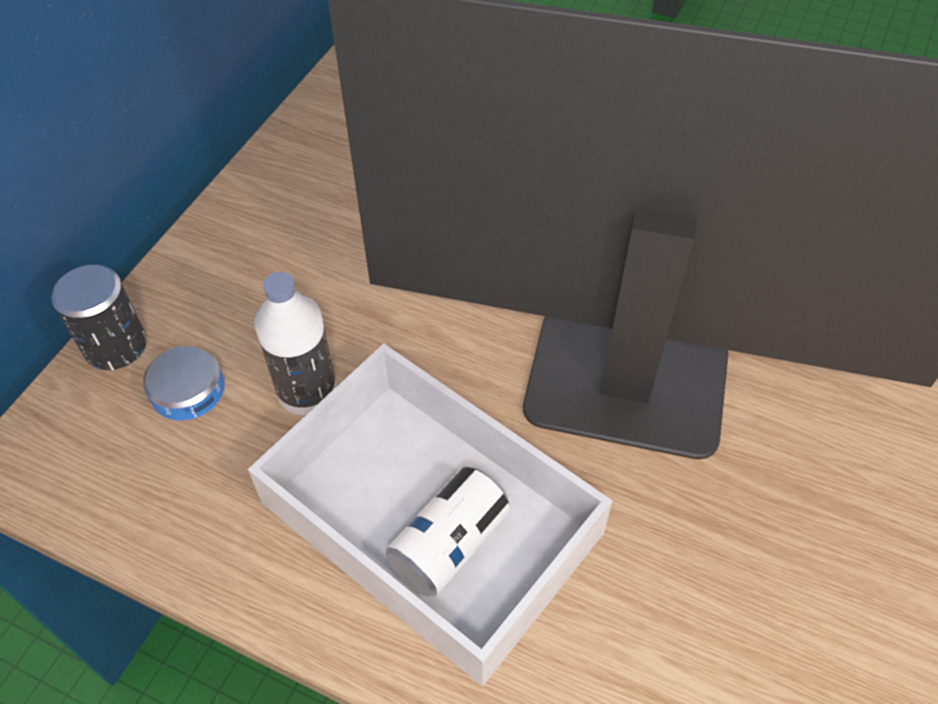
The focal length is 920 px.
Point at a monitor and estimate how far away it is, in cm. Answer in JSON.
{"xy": [647, 199], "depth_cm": 82.8}
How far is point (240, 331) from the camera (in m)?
1.111
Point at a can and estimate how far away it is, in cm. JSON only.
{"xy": [184, 382], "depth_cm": 102.6}
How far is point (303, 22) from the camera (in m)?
1.435
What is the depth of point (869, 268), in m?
0.830
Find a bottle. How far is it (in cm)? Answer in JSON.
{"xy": [294, 345], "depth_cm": 93.6}
